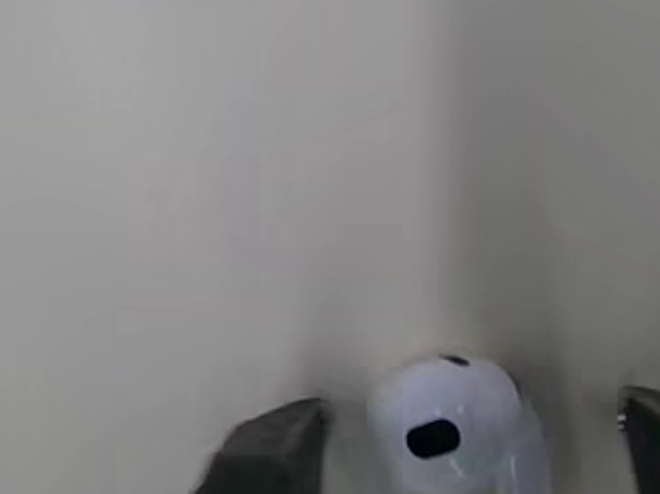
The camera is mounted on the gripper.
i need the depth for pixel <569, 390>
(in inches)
Looks like 4.1 inches.
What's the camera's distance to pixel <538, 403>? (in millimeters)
106 millimeters, roughly.
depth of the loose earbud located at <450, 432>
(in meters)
0.102 meters, roughly.
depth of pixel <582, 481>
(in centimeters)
About 10.7 centimeters.
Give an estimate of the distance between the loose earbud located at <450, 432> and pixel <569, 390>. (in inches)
Straight line: 0.6 inches.
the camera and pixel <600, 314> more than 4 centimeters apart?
Yes.
